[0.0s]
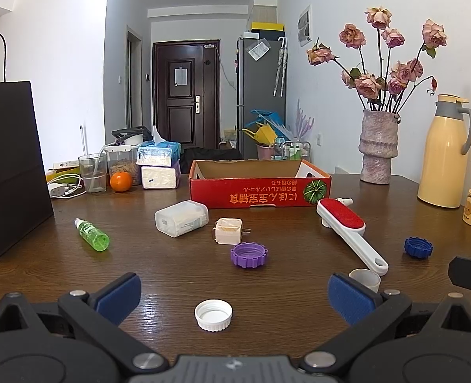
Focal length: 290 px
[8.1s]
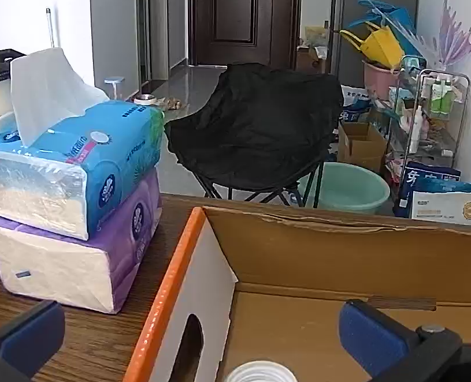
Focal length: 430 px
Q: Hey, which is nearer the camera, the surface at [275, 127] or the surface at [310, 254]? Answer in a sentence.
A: The surface at [310, 254] is nearer.
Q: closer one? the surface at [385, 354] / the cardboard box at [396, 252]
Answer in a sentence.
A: The closer one is the surface at [385, 354].
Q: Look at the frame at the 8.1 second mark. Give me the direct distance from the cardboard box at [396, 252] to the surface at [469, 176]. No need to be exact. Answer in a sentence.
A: I'd say 5 feet.
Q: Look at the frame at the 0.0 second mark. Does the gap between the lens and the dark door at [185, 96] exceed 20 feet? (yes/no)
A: No.
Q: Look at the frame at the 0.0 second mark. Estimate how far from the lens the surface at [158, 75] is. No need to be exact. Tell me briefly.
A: About 16 feet.
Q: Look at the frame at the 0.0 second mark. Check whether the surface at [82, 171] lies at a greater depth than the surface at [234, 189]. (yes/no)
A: Yes.
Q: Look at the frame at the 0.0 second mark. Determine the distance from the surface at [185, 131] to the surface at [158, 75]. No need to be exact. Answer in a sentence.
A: My estimate is 4 feet.
